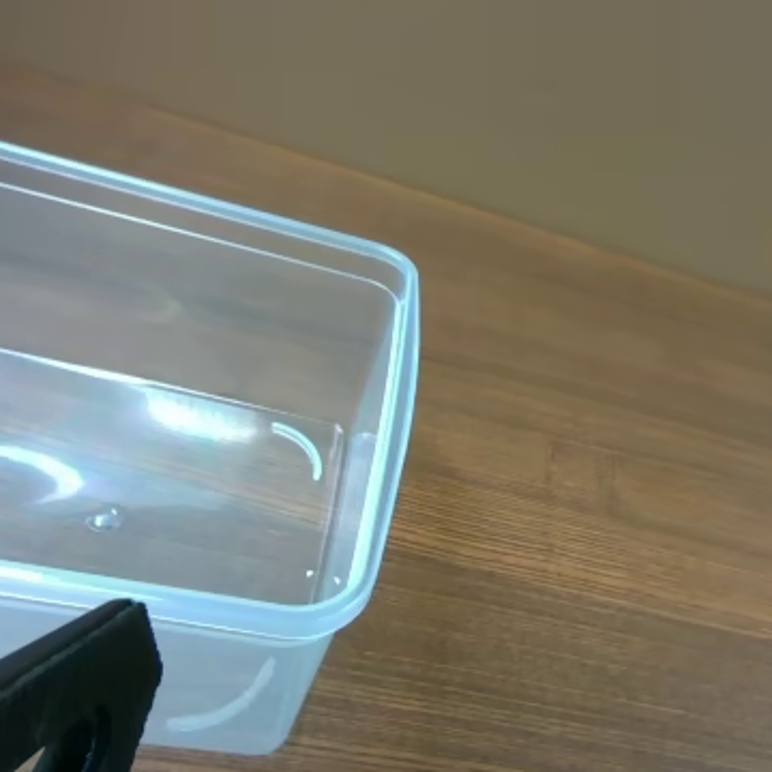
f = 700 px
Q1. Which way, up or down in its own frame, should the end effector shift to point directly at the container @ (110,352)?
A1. down

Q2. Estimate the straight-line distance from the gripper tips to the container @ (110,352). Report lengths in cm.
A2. 29.3

